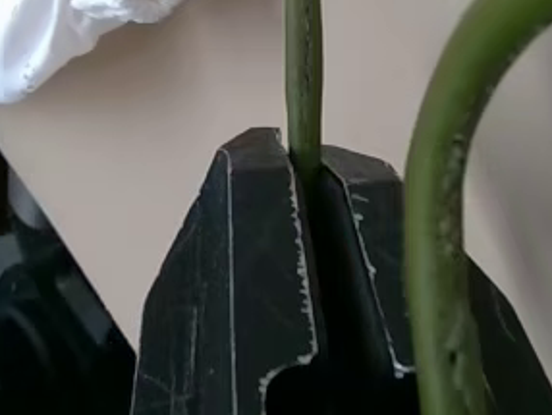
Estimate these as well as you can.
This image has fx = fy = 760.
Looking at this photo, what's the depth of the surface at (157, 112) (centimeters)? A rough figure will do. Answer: about 18 centimeters
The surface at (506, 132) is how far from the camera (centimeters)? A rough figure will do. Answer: about 12 centimeters
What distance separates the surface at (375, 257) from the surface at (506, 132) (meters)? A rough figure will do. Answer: about 0.06 meters
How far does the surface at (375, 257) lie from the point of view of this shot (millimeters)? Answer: about 65 millimeters
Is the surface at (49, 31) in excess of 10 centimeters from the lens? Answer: yes
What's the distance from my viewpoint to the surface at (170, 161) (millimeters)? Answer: about 185 millimeters
